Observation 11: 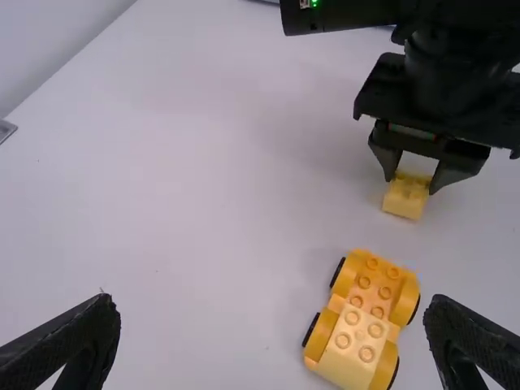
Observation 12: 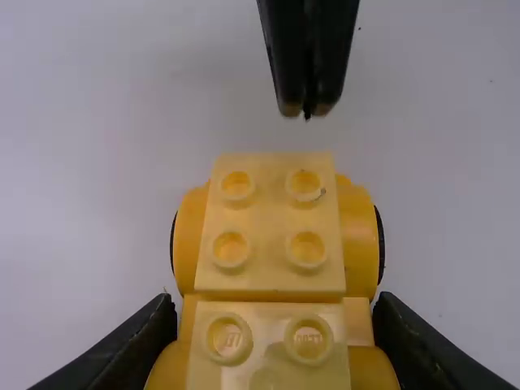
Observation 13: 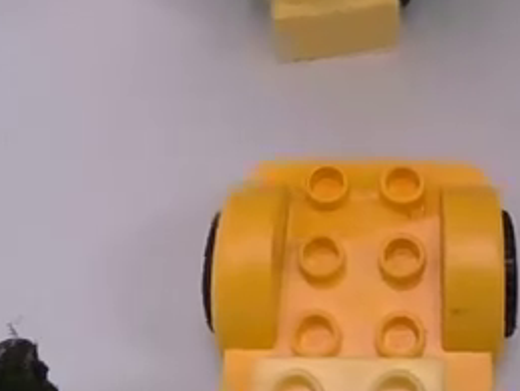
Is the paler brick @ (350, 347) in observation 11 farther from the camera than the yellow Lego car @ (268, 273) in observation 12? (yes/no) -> Yes
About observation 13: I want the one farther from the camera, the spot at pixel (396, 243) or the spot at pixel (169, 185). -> spot at pixel (169, 185)
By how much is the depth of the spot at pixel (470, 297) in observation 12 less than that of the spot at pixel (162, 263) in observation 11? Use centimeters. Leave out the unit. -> 17.1
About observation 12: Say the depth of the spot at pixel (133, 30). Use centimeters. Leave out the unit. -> 19.8
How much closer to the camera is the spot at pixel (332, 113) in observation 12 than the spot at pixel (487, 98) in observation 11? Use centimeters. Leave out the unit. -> 3.0
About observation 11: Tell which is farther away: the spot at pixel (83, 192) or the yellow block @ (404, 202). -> spot at pixel (83, 192)
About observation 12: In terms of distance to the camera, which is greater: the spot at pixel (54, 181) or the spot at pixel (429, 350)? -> spot at pixel (54, 181)
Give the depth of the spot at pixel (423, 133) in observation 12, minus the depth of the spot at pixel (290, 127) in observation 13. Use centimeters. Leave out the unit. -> -6.1
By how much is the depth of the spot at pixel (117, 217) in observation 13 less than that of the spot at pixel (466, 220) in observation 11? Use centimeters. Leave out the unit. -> 7.9
